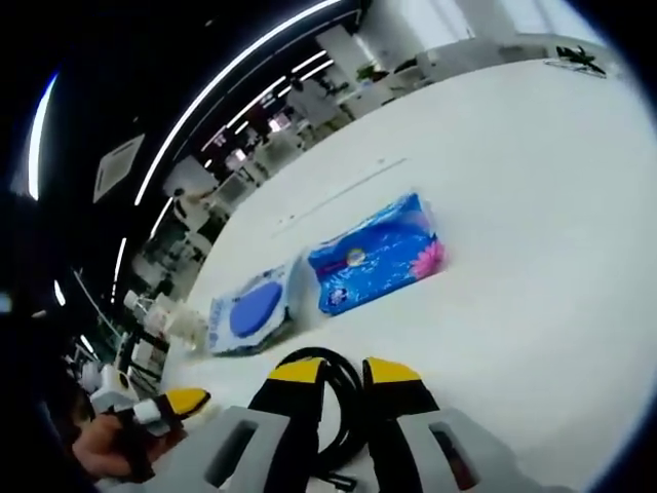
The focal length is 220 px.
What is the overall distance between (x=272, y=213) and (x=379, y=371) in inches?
19.99

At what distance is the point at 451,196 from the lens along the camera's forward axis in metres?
0.207

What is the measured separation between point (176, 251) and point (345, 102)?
4.206m

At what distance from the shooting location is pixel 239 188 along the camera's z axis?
2484mm

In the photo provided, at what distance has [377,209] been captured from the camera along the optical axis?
0.272 metres

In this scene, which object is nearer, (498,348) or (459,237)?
(498,348)

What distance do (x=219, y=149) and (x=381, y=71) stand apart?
2.825 metres

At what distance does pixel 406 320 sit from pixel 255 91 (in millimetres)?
4969

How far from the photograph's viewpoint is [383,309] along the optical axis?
0.573 ft

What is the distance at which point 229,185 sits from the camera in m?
2.421

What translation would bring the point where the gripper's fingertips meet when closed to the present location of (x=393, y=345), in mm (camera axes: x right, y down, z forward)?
(30, 11, 21)

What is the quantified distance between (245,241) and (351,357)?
0.455m

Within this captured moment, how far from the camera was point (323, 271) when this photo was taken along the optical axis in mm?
225

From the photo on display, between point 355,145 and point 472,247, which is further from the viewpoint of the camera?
point 355,145

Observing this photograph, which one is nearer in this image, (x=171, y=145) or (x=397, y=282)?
(x=397, y=282)

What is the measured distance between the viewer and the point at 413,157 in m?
0.306

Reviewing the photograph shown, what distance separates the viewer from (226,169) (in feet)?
9.667

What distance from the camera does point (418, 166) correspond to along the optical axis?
281mm

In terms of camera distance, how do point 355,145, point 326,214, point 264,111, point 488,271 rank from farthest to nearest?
point 264,111
point 355,145
point 326,214
point 488,271

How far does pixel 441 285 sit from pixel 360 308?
0.074 meters

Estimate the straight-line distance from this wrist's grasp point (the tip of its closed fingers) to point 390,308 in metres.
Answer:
0.055

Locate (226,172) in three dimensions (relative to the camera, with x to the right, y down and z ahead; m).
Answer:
(-1.778, -1.344, 2.952)

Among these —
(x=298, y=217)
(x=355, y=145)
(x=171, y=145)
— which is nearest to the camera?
(x=298, y=217)

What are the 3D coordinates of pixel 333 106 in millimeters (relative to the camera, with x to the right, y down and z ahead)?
(-60, -1821, 2185)

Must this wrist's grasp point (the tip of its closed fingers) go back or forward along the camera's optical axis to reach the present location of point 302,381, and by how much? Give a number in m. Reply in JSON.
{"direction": "back", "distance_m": 0.047}

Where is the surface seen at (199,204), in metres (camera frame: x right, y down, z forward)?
(-2.136, -0.796, 2.803)

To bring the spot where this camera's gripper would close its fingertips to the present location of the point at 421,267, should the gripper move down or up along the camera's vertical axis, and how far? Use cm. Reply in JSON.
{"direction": "up", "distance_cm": 4.6}
